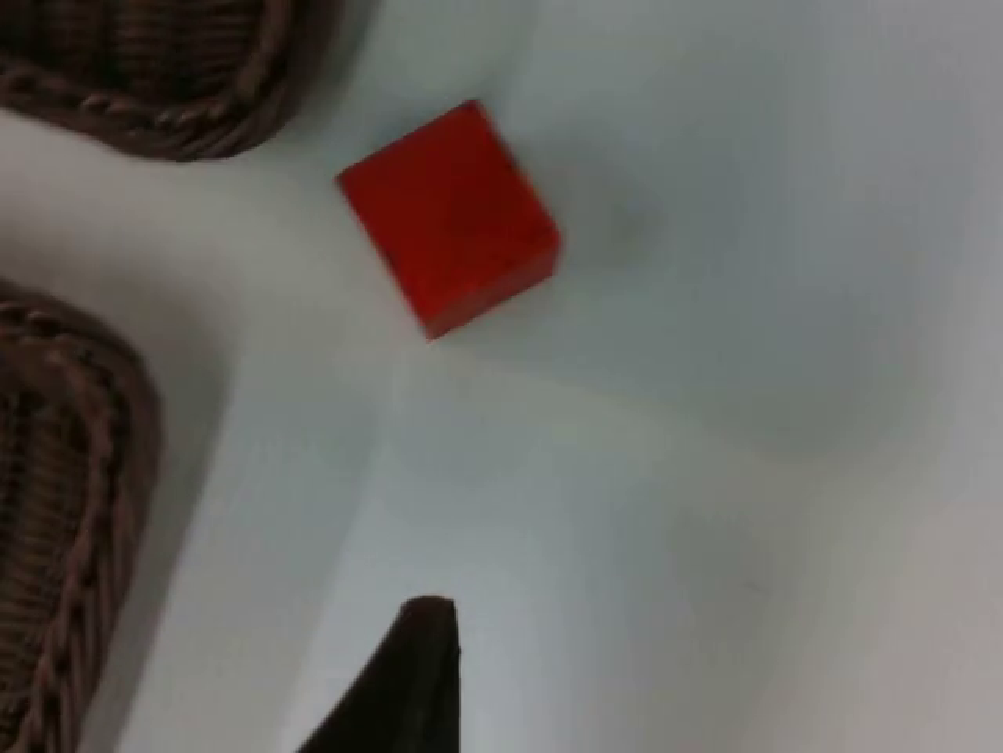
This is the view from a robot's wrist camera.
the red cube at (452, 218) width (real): 4.8 cm.
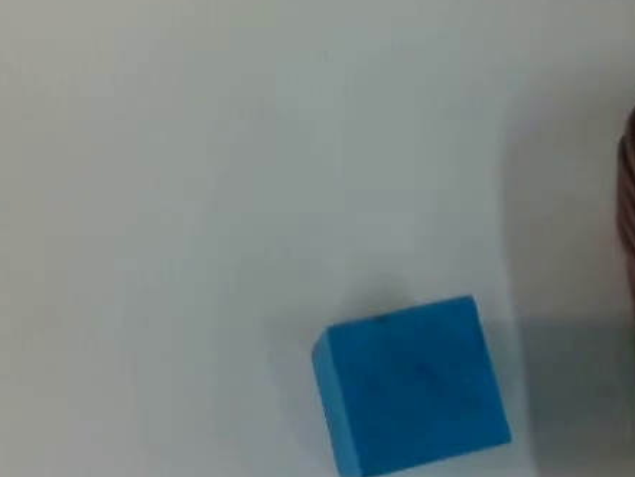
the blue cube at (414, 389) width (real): 6.0 cm.
